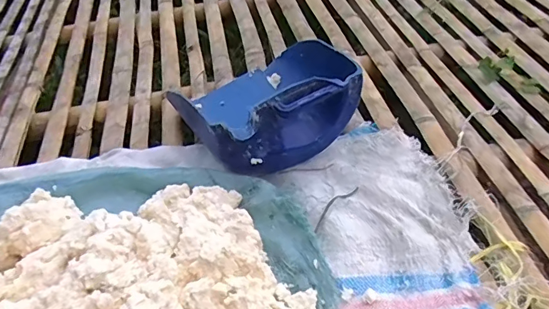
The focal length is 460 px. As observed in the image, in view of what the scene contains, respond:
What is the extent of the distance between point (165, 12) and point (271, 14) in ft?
1.018

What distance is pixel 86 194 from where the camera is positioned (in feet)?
2.566

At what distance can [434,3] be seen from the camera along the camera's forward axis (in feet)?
3.829

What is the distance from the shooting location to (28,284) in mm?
598

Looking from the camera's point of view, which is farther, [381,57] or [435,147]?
[381,57]

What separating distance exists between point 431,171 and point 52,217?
604 millimetres

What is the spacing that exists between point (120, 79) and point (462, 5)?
855 mm

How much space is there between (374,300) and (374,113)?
403 mm

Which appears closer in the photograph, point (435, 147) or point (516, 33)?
point (435, 147)

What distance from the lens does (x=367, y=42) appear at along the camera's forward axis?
1071 millimetres

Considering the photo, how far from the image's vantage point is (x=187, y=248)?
594 millimetres

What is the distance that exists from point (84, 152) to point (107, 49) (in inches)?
14.83

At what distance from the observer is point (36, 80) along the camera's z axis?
1105mm

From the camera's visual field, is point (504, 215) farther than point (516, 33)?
No

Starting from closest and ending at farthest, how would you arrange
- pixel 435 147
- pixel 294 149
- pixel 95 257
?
pixel 95 257 → pixel 294 149 → pixel 435 147

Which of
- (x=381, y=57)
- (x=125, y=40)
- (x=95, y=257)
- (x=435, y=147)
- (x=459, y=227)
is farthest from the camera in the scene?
(x=125, y=40)

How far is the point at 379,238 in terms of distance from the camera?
0.669 metres

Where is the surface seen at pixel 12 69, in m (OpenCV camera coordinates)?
(-0.657, -0.214, 1.149)

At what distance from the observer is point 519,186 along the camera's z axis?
73.1cm

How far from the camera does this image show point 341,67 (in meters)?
0.778

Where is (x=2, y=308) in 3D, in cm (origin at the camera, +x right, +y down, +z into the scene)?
(-30.8, 17.4, 51.7)

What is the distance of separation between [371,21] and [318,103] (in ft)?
1.675

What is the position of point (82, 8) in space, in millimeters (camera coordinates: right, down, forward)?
(-567, -432, 1354)
